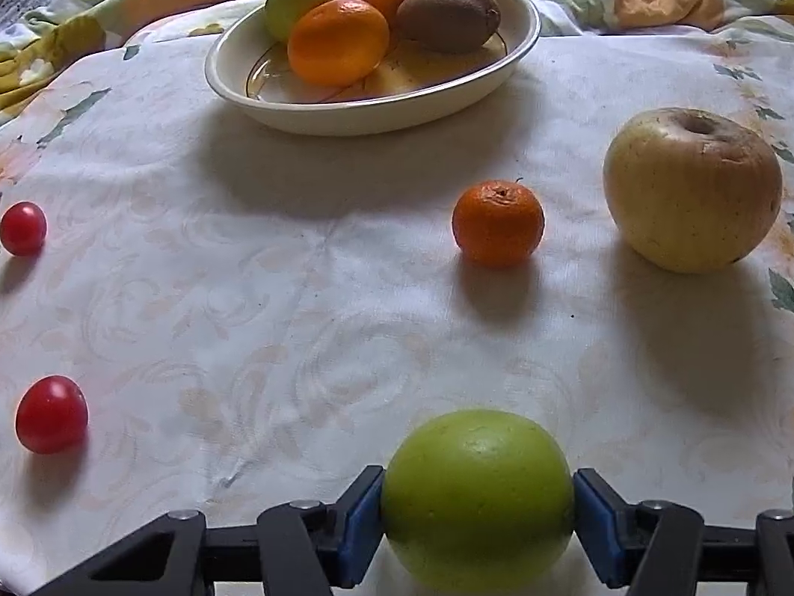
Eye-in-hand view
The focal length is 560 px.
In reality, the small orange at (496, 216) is 3.5 cm wide.
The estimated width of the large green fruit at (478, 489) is 4.2 cm.
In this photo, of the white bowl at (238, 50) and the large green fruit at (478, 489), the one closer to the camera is the large green fruit.
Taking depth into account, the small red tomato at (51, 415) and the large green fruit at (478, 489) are 16.6 cm apart.
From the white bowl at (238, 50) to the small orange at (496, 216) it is 22.3 cm.
